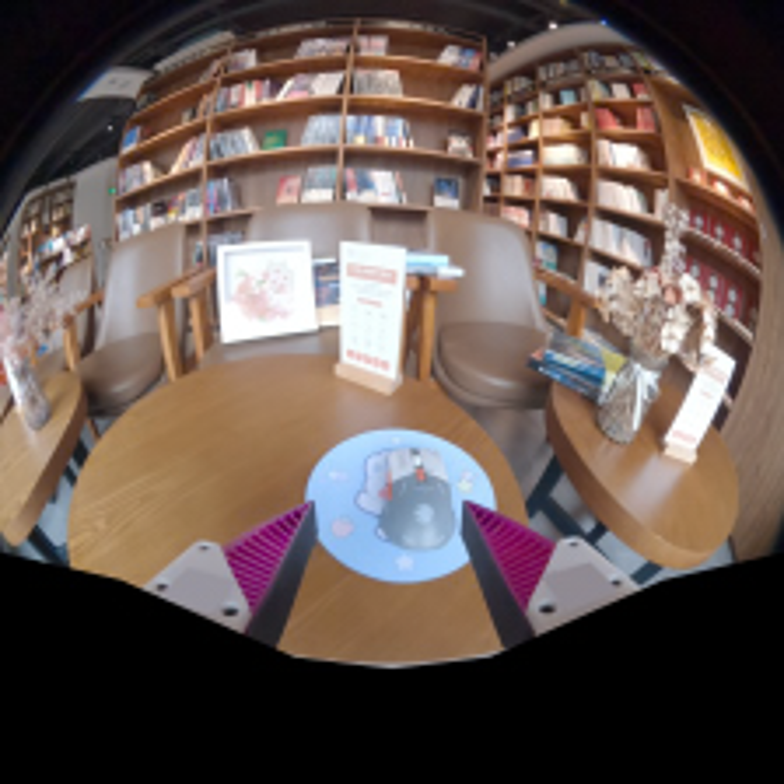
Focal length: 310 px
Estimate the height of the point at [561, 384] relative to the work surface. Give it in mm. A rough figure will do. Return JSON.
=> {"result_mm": 0}
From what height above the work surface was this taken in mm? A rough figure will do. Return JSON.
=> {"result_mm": 266}
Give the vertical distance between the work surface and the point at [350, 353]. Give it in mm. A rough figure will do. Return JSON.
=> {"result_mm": 38}
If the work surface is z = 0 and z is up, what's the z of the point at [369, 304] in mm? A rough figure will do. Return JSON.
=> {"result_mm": 127}
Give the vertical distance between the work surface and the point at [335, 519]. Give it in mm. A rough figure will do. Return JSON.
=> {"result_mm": 0}
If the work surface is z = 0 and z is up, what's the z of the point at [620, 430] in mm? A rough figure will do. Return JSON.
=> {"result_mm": 24}
